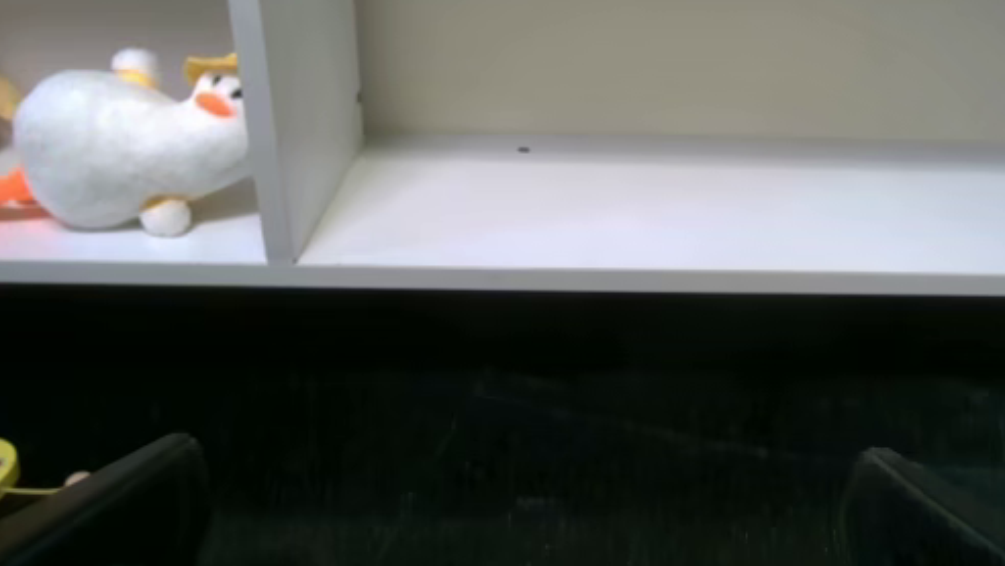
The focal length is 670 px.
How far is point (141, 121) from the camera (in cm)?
32.2
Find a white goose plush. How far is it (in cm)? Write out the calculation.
Pixel: (123, 150)
Opposite edges: (75, 228), (78, 73)
Apparent size = sqrt((78 - 75)^2 + (228 - 73)^2) = 155 px
Actual size: about 7.8 cm
Distance from the camera = focal length * actual size / apparent size = 670 * 7.8 / 155 = 33.7 cm
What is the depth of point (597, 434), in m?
0.35
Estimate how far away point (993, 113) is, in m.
0.48
